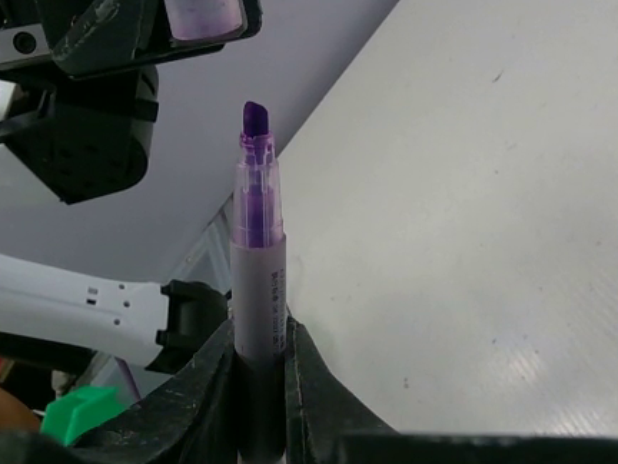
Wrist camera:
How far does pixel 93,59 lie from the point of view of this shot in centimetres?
15 centimetres
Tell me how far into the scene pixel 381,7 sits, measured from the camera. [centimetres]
72 centimetres
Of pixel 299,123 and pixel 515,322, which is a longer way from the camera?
pixel 299,123
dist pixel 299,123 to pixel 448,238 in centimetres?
36 centimetres
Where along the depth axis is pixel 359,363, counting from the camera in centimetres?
51 centimetres
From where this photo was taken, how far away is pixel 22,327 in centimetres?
44 centimetres
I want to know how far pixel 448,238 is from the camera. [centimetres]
49 centimetres
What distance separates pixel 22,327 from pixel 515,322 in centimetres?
38 centimetres
